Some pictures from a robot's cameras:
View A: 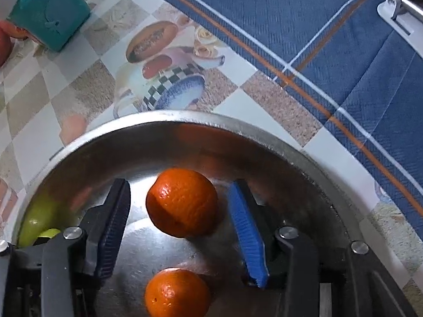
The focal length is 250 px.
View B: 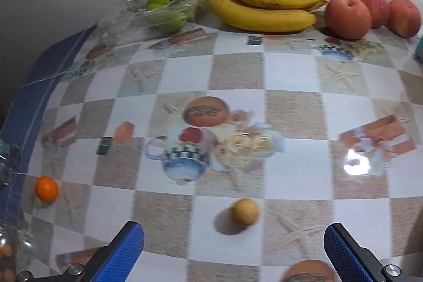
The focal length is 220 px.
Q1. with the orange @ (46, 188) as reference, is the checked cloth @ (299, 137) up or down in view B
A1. up

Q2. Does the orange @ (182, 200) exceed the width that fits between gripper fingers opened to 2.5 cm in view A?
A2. Yep

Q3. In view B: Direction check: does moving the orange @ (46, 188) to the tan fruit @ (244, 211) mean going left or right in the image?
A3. right

